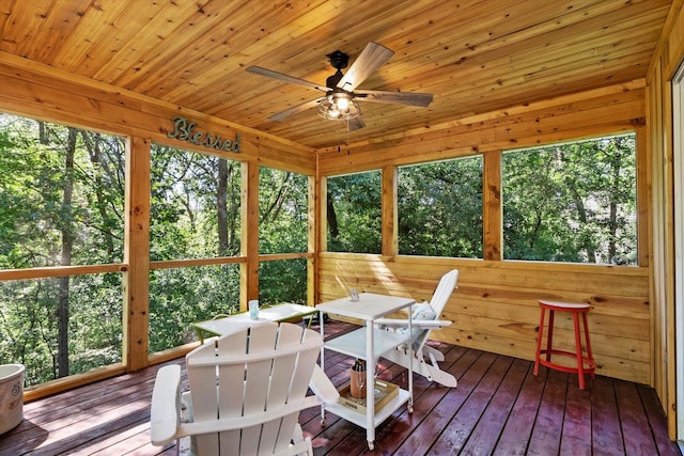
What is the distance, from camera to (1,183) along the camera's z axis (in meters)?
3.14

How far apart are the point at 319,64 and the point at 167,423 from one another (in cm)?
256

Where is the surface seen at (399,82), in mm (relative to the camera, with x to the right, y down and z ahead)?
(523, -1330, 2947)

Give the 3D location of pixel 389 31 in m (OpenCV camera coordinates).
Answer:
(0.32, -1.34, 2.19)

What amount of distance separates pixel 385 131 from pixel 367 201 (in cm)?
116

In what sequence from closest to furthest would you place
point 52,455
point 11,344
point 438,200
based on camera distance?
point 52,455, point 11,344, point 438,200

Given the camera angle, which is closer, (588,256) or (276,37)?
(276,37)

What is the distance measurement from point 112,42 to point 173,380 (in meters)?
2.44

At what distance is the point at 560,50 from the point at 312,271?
4098 millimetres

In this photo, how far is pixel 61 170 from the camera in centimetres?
360

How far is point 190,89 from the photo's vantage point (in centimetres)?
312

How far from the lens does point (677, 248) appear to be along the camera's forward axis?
2061 millimetres

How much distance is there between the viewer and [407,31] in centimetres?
220

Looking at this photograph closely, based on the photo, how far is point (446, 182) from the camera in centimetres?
462

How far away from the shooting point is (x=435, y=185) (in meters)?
4.70

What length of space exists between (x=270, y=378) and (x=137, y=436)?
1558mm

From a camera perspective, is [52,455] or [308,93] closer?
[52,455]

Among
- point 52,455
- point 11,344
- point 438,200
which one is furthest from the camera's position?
point 438,200

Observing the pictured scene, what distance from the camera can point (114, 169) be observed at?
4.04 meters

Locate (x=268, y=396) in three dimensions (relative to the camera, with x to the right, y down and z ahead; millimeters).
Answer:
(-294, 678, 1293)

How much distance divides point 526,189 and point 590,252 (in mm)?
888

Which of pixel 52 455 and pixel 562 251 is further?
pixel 562 251

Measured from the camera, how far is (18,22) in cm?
212
